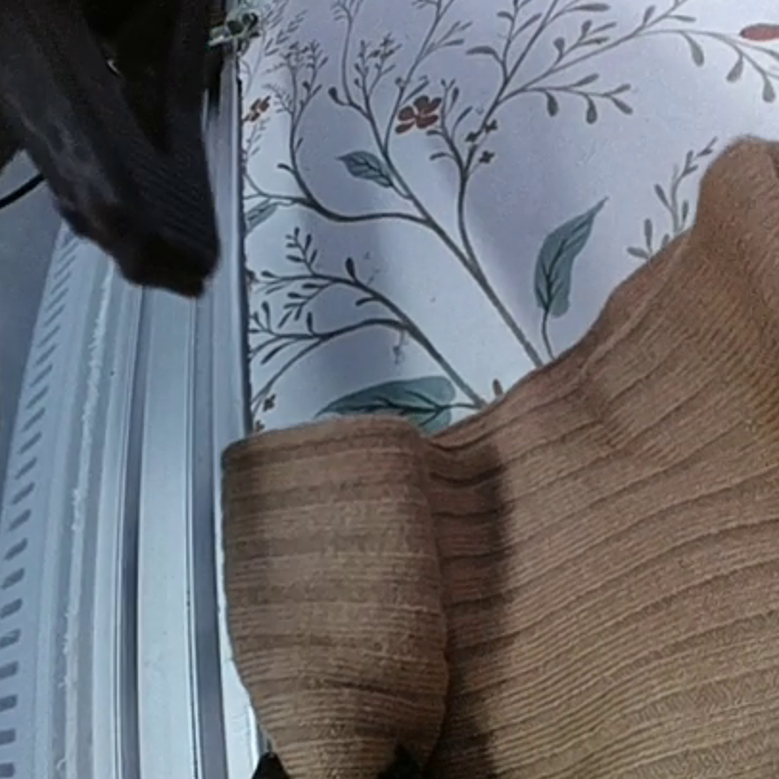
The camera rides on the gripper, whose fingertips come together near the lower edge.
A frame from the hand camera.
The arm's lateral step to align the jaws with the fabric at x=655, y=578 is 1.6 inches right.
